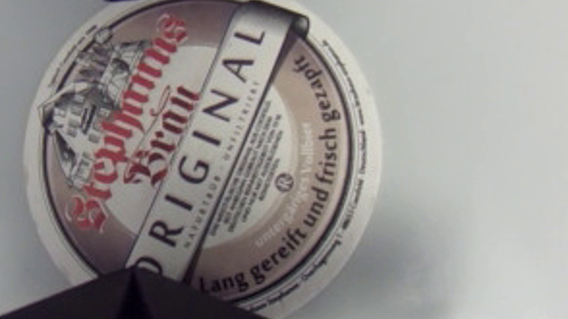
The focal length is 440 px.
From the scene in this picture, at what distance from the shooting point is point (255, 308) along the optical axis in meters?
0.115

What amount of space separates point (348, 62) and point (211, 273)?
0.229ft

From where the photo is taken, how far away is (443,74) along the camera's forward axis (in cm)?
12.3

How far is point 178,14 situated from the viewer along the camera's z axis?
4.97 inches

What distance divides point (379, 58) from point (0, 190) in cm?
12.4

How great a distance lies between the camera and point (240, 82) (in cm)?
12.3

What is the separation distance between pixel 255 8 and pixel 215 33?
1.5cm

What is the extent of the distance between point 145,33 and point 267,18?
0.037 meters

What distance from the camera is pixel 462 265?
116mm

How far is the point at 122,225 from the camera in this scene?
118mm

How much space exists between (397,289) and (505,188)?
0.043 m

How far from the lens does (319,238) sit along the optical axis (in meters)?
0.117

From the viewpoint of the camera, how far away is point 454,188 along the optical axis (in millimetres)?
119

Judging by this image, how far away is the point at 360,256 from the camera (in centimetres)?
11.7

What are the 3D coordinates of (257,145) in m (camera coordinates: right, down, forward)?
(-0.007, -0.004, 0.121)

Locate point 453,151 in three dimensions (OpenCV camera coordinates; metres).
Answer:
(0.049, -0.002, 0.120)

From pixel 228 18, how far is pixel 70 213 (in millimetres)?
75

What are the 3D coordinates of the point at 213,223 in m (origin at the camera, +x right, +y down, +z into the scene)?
(-0.019, 0.017, 0.118)
